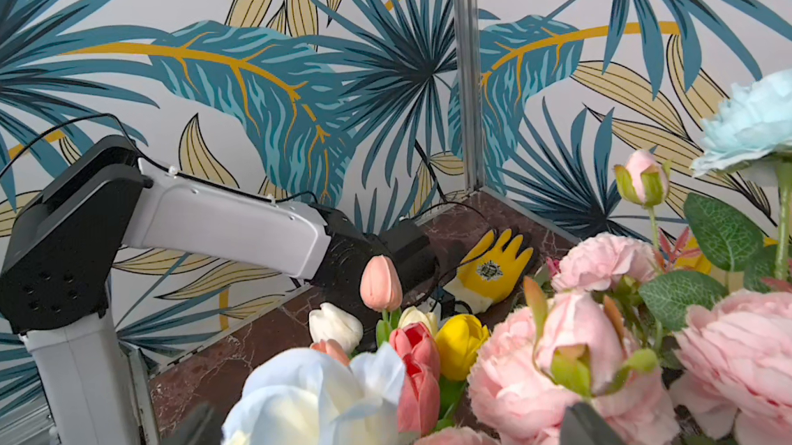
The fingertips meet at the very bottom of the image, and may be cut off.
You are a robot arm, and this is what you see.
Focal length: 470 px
How far does the hand have to reach forward to get level with the pale pink bloom at 601,259, in cm? Spell it out. Answer: Eighteen centimetres.
Tell me the sideways distance I'd have to cover to line up with the pale pink bloom at 601,259. Use cm. Spell it out. Answer: Right thirteen centimetres.
How far sideways must you move the gripper to be aligned with the pink peony at 791,378, in cm? Spell it out. Answer: Right fourteen centimetres.
Would a 3.8 centimetres advance of the TCP along its approach vector fall short of the pink peony at 791,378? Yes or no? Answer: Yes.
